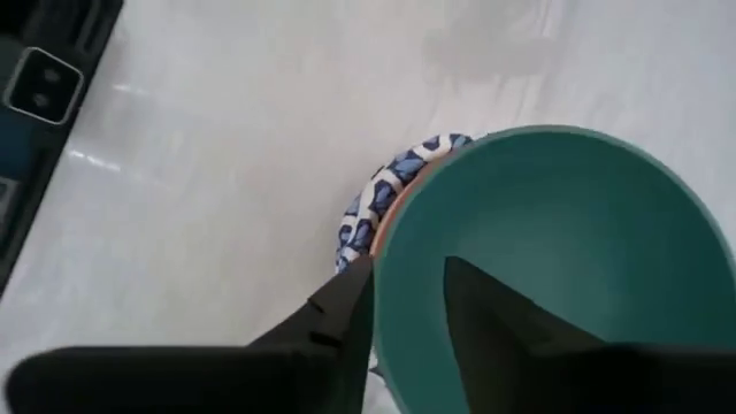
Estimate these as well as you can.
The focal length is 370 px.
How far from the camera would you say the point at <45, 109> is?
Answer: 0.255 m.
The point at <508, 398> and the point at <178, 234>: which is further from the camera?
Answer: The point at <178, 234>.
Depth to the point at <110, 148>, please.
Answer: 0.284 m.
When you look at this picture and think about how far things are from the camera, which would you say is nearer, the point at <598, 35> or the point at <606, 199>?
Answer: The point at <606, 199>.
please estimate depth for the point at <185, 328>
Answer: 0.281 m.
